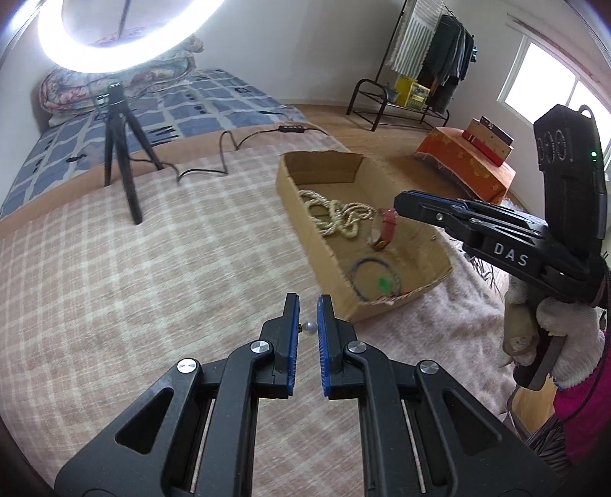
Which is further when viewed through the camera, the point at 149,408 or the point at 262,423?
the point at 262,423

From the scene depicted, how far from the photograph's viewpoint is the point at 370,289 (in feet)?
0.930

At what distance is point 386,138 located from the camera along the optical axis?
1651 millimetres

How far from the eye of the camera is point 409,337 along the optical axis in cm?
25.7

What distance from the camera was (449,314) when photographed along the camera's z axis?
0.951 ft

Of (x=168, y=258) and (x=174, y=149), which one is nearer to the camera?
(x=168, y=258)

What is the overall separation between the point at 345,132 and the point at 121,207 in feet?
5.012

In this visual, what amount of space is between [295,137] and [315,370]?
0.492 m

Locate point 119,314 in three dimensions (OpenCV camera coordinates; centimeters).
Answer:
(-20.6, 8.1, 18.9)

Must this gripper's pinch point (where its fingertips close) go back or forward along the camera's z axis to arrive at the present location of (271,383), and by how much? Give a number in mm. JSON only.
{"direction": "back", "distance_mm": 69}

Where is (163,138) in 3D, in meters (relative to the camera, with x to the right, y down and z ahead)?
(-0.343, -0.245, 0.452)

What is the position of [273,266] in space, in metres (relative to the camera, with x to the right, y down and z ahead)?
(-0.040, 0.030, 0.282)

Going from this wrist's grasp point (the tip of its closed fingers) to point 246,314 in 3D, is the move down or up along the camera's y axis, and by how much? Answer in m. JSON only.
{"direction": "down", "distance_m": 0.042}

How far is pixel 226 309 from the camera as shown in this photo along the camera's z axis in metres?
0.233

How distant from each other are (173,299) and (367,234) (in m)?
0.281

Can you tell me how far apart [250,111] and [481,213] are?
0.705 m

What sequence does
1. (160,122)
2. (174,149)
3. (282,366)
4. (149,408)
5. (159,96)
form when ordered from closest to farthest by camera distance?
(149,408) → (282,366) → (174,149) → (160,122) → (159,96)

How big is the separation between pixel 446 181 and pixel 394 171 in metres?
0.521

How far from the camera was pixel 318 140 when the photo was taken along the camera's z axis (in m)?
0.536

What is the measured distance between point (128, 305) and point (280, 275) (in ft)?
0.610

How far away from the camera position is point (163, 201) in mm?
308

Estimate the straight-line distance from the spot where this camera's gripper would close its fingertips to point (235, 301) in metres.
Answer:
0.139

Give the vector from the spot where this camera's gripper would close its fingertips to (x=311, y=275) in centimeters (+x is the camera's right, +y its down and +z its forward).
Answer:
(0.6, 0.7, 15.6)

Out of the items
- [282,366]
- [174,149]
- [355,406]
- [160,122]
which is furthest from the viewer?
[160,122]

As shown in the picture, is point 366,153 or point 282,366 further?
point 366,153

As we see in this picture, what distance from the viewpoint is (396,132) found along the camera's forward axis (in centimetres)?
184.2

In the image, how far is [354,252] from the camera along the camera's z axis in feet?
1.056
